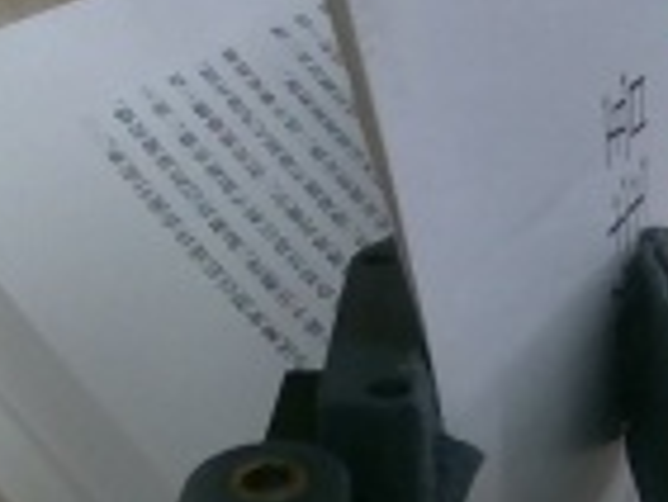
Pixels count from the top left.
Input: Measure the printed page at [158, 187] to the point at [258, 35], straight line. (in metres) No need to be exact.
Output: Estimated: 0.05m.
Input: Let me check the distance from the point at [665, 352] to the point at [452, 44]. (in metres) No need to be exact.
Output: Around 0.03m, point to point.
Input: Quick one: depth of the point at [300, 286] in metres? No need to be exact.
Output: Close to 0.22m.
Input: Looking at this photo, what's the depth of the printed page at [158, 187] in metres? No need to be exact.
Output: Its depth is about 0.22m.
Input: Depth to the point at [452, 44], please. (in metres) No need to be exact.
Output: I'd say 0.08m.
